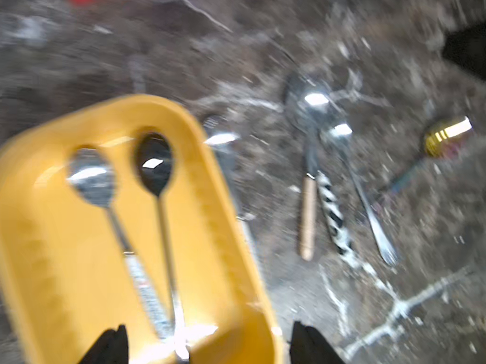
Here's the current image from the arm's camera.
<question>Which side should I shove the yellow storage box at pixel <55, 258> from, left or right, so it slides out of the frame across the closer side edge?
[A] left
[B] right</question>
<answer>B</answer>
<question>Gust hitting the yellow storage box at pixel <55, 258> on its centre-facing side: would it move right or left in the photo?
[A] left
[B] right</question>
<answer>A</answer>
